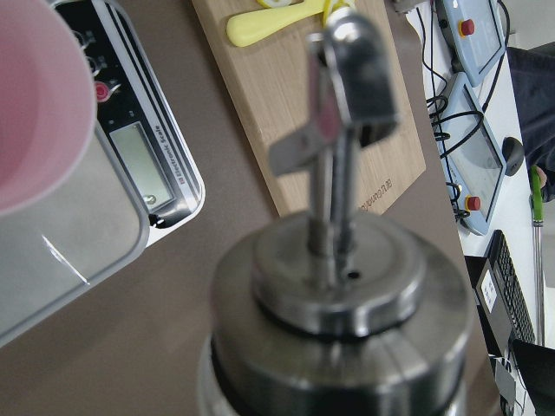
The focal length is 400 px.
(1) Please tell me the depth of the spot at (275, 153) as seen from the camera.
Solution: 133 mm
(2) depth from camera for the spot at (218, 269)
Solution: 144 mm
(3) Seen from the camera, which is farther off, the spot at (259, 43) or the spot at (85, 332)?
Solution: The spot at (259, 43)
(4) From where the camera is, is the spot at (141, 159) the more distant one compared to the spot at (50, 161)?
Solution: Yes
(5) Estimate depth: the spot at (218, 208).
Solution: 313 mm
